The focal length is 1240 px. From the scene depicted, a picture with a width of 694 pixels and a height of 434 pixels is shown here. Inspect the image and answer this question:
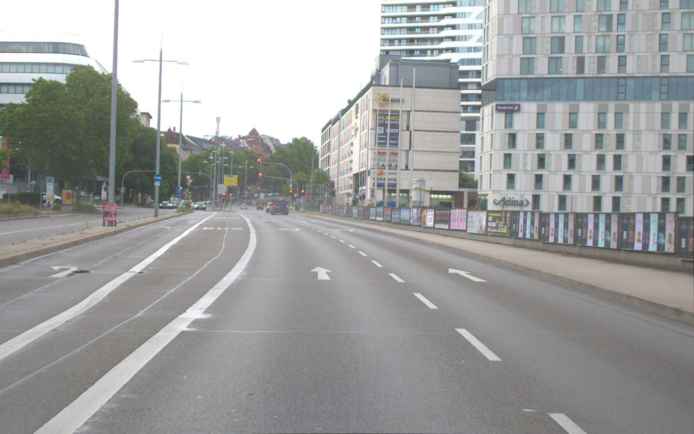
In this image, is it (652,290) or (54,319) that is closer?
(54,319)

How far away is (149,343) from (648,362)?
539cm

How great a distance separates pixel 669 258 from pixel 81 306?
14.3 meters

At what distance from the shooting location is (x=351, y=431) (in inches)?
338

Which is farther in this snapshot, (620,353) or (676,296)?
(676,296)

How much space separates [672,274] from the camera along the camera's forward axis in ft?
89.3

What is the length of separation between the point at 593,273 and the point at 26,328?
50.8 ft

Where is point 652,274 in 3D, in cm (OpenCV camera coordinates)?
(678, 135, 2726)

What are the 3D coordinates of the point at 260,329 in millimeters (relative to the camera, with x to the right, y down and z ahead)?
(-1058, 1455, 15546)

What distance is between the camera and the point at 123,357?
12.4 meters

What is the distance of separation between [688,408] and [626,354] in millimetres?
3421

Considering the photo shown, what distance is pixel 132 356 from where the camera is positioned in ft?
41.6

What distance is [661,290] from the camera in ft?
72.2

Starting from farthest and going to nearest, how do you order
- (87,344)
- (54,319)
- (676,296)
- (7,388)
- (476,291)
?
1. (476,291)
2. (676,296)
3. (54,319)
4. (87,344)
5. (7,388)

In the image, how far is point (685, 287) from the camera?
74.9 ft

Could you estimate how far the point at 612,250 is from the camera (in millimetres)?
31605

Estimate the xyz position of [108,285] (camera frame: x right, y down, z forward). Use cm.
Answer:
(-445, 136, 2329)

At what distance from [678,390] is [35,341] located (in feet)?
23.1

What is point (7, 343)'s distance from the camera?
13.6m

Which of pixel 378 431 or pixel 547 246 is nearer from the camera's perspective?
pixel 378 431

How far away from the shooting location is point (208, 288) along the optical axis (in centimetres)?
2284

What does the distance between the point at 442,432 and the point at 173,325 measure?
7.71m

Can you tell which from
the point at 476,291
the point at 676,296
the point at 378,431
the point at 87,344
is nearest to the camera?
the point at 378,431
